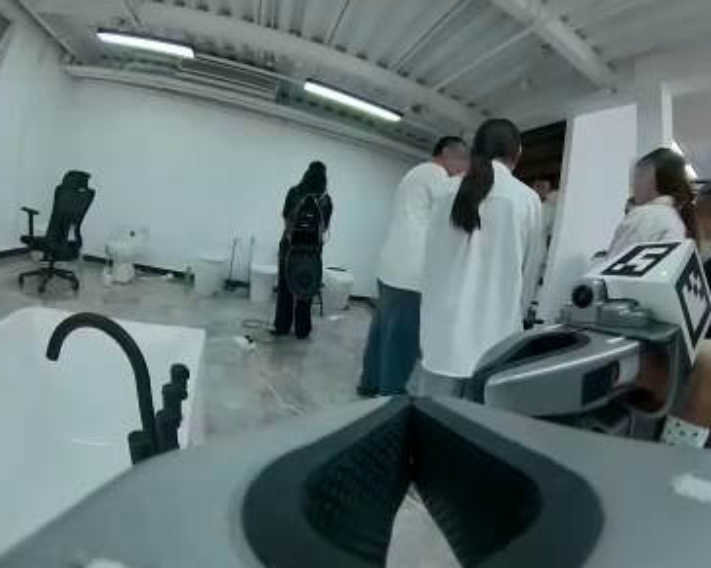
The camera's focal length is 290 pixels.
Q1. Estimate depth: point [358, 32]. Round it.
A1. Around 2.1 m.

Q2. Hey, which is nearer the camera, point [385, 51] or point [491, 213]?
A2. Point [491, 213] is nearer.

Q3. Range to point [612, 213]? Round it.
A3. The camera is 2.0 m from point [612, 213].

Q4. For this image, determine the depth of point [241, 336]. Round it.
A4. Around 2.5 m.

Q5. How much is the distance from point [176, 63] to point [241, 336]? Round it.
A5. ~3.4 m

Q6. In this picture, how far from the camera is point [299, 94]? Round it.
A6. Depth: 3.6 m.

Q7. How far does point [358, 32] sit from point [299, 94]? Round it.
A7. That's roughly 1.7 m.

